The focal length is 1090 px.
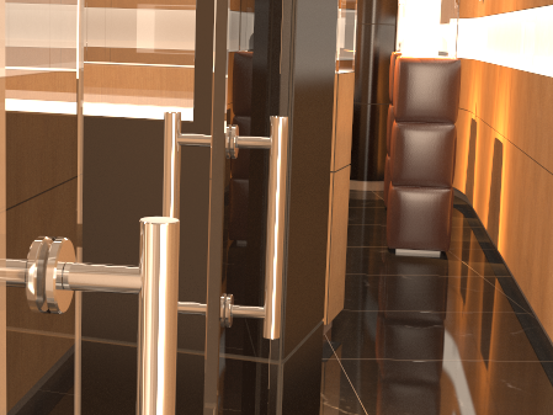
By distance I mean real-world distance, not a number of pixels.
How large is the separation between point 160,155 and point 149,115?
9 cm

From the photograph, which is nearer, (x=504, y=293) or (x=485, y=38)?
(x=504, y=293)

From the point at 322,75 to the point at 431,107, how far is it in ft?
19.1

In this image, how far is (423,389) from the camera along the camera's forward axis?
5.21m

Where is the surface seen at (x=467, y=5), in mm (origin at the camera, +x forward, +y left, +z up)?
(11173, -1932, 2050)

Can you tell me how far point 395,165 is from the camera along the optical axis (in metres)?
8.34

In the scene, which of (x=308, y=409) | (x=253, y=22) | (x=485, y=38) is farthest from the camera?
(x=485, y=38)

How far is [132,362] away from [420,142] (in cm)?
602

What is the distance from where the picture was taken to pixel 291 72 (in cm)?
231

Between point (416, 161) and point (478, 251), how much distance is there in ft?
3.05

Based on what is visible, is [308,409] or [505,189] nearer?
[308,409]

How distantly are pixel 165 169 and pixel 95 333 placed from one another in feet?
3.51

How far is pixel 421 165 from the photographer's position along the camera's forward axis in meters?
8.31

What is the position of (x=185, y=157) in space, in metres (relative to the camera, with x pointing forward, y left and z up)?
(2.39, 0.20, 0.11)

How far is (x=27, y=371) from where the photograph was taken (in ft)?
2.05

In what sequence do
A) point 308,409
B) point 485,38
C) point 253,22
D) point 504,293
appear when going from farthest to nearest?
point 485,38, point 504,293, point 308,409, point 253,22

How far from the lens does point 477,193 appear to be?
9.91 metres

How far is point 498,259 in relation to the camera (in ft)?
27.5

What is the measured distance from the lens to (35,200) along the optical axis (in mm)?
624

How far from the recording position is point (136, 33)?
7.83 ft

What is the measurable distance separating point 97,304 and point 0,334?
195 centimetres

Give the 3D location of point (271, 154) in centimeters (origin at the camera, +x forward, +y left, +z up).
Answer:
(152, 1, 7)

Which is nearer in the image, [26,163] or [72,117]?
[26,163]
